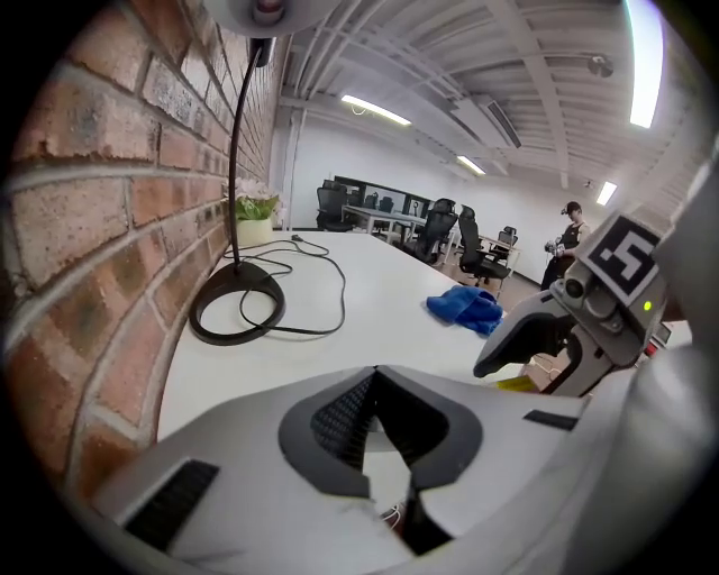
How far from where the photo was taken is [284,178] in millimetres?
2817

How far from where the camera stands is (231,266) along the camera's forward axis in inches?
10.65

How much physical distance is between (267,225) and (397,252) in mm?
461

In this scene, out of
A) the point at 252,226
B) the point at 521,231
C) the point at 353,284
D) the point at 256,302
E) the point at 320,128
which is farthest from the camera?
the point at 521,231

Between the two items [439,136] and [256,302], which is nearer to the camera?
[256,302]

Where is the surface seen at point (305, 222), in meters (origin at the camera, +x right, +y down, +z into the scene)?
(-1.516, -1.283, 3.473)

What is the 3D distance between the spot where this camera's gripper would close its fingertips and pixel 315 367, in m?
0.10

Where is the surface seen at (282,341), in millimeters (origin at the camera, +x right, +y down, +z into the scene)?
(-111, 74, 185)

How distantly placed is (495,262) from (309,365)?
2.66 meters

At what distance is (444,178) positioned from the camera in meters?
4.54

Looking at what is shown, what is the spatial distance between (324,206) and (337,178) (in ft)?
3.90

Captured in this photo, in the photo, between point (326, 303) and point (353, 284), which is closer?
point (326, 303)

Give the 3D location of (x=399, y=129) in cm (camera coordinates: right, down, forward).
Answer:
(56.0, -336.5, 299.5)

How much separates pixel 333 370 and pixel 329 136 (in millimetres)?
4219

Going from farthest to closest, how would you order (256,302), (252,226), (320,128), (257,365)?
(320,128), (252,226), (256,302), (257,365)

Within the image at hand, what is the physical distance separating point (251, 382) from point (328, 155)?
4108 millimetres

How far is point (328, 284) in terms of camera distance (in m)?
0.33

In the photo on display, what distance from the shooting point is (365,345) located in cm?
21.0

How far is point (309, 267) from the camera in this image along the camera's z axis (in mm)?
384

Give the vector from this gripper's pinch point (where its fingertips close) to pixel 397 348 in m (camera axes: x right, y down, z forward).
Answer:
(0.023, 0.036, 0.104)

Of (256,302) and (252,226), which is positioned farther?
(252,226)

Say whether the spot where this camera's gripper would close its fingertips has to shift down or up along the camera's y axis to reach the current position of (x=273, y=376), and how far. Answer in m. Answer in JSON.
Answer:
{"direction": "down", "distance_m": 0.044}

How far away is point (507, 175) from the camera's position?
3509 millimetres

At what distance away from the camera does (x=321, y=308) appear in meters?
0.26

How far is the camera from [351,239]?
690mm

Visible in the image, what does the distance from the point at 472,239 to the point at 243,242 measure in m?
2.29

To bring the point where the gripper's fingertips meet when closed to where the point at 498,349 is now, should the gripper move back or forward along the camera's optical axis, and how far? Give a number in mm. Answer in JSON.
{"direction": "forward", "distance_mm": 27}
